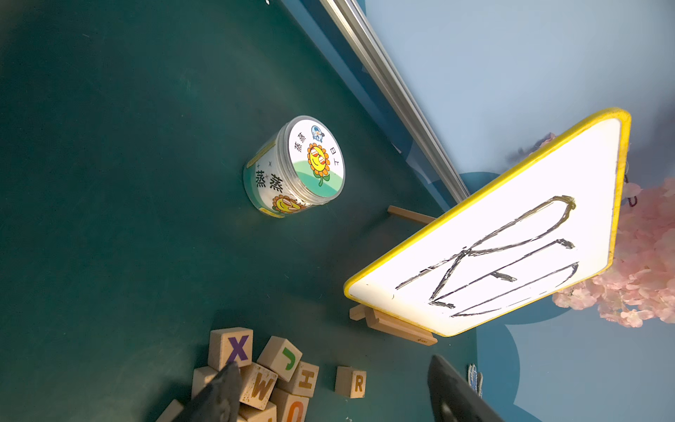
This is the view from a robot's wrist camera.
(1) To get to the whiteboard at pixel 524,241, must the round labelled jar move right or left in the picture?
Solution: right
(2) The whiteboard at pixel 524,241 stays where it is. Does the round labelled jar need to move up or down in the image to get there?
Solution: down
